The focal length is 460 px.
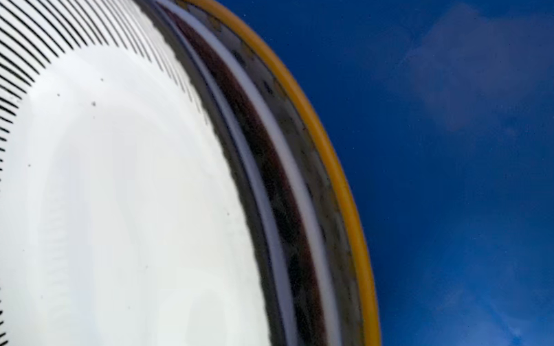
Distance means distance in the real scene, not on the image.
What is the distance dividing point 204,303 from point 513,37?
116 millimetres

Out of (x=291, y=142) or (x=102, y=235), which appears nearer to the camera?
(x=291, y=142)

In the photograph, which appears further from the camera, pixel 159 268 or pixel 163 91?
pixel 159 268

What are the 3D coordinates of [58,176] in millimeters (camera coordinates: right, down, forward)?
(-85, 0, 185)

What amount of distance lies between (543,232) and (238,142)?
0.083 metres

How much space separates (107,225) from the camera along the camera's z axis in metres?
0.174

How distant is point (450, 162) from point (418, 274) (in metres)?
0.032

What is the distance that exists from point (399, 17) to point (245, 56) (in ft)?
0.181

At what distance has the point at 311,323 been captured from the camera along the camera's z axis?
90 millimetres

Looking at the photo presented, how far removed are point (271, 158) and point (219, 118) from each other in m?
0.013

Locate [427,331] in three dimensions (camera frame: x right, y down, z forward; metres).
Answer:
(0.044, 0.042, 0.137)

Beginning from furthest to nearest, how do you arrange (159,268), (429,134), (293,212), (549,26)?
(159,268) → (429,134) → (549,26) → (293,212)

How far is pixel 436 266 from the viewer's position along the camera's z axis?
0.134 metres

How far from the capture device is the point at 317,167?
0.328ft

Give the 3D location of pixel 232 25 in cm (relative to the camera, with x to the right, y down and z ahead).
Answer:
(-1.1, -3.4, 10.9)

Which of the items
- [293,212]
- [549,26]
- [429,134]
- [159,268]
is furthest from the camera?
[159,268]

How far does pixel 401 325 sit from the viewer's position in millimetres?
142

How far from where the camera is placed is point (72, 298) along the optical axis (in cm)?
19.4

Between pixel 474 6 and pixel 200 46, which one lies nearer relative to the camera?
pixel 200 46

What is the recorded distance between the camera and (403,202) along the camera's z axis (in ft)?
0.454

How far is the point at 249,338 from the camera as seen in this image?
0.462 ft

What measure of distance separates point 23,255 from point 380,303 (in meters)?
0.152

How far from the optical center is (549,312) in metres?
0.118
